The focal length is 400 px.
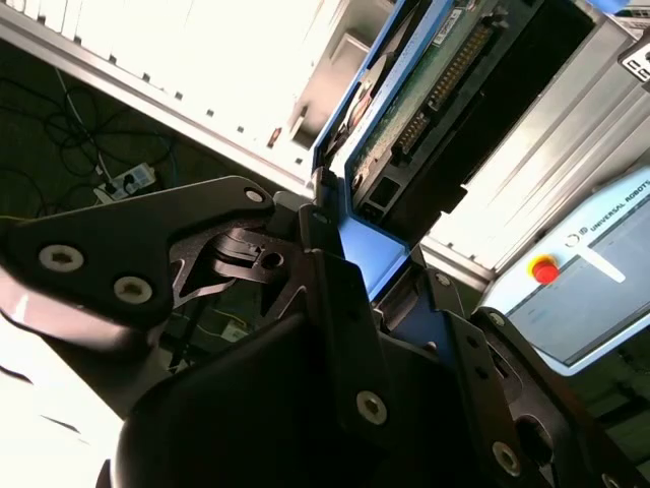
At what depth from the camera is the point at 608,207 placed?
1.578 feet

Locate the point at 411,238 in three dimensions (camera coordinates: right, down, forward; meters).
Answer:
(0.030, -0.001, 0.136)

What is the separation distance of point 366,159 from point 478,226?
43.8 cm

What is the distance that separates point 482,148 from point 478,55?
26mm

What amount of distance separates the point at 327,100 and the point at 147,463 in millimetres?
448

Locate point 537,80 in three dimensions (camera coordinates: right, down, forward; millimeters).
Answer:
(57, -43, 106)

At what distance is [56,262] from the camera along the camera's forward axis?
66 millimetres

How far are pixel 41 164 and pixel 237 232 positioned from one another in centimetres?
164.3

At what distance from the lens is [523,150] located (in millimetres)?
488

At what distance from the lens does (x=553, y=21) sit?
100mm

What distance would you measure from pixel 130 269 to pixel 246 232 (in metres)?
0.038

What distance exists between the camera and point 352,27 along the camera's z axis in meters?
0.420

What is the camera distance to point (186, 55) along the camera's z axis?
1.463ft

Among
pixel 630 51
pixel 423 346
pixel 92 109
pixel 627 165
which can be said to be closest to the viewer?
pixel 423 346

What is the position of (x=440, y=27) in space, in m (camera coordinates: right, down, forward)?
(0.038, -0.069, 0.129)

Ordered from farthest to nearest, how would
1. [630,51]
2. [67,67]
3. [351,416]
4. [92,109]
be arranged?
[92,109]
[67,67]
[630,51]
[351,416]

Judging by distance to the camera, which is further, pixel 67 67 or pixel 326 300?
pixel 67 67

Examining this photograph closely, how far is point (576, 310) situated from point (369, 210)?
0.564 meters

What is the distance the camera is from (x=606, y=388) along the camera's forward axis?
6.257 feet

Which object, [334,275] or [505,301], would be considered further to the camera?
[505,301]

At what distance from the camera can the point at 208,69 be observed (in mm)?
453

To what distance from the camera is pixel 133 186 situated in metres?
1.424
